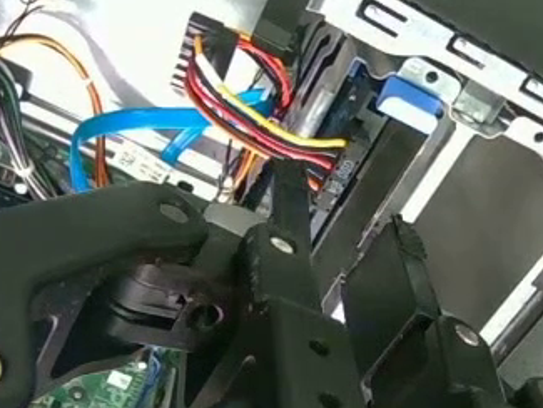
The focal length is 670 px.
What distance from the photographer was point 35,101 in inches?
13.37

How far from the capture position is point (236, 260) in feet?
0.373

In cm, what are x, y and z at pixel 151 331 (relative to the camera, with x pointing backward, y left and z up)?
(-10.4, 1.9, -2.0)

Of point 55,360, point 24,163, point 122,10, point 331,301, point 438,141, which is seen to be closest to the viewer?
point 55,360

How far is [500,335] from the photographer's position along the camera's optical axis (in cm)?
20.2

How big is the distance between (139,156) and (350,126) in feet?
0.442

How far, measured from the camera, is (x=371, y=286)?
0.142 metres

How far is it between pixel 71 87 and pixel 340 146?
0.195 meters

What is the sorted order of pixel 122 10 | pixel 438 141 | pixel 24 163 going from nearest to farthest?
1. pixel 438 141
2. pixel 24 163
3. pixel 122 10

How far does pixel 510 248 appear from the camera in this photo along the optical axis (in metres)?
0.235

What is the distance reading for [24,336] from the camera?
0.072 m

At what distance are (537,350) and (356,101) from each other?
0.093 meters

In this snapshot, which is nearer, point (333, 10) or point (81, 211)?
point (81, 211)

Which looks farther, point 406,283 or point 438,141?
point 438,141

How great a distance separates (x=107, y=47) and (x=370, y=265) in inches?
9.07

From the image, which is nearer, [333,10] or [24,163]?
[333,10]

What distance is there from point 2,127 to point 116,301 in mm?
187

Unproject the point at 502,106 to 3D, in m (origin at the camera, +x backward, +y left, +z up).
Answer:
(-0.188, -0.065, 0.027)

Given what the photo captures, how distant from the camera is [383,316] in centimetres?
13.1

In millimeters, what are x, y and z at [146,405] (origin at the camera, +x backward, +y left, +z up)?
(-379, 73, -117)

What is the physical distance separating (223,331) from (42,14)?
26.2 cm

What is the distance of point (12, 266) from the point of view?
0.266 feet

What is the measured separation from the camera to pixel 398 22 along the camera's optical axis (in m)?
0.161
